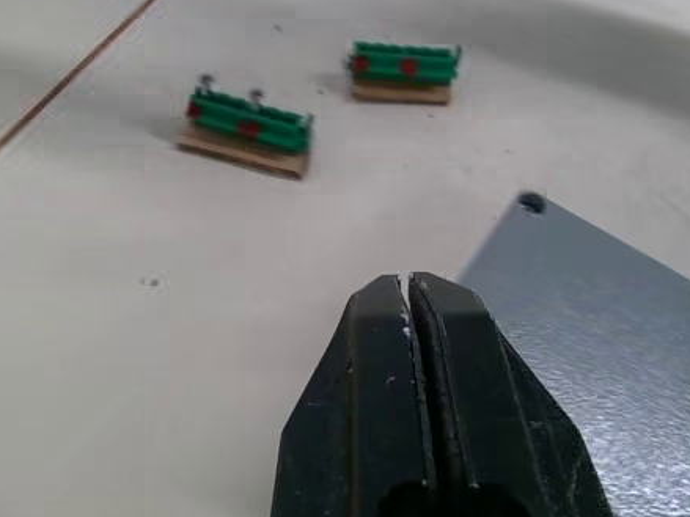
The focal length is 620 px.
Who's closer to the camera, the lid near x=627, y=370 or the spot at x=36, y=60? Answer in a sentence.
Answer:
In the depth comparison of the lid near x=627, y=370 and the spot at x=36, y=60, the closer one is the lid near x=627, y=370.
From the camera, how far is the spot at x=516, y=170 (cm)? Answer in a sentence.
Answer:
The spot at x=516, y=170 has a depth from the camera of 25.8 centimetres.
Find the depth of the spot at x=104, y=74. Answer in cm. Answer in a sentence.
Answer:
Seen from the camera, the spot at x=104, y=74 lies at a depth of 26.7 centimetres.
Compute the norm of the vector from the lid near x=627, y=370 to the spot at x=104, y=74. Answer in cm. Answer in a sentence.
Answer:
The spot at x=104, y=74 lies at a distance from the lid near x=627, y=370 of about 23.5 centimetres.
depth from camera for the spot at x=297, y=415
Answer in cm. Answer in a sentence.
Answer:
The spot at x=297, y=415 sits 6.9 centimetres from the camera.
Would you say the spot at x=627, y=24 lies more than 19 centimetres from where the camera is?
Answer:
yes
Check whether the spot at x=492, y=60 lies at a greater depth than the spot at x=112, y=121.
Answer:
yes
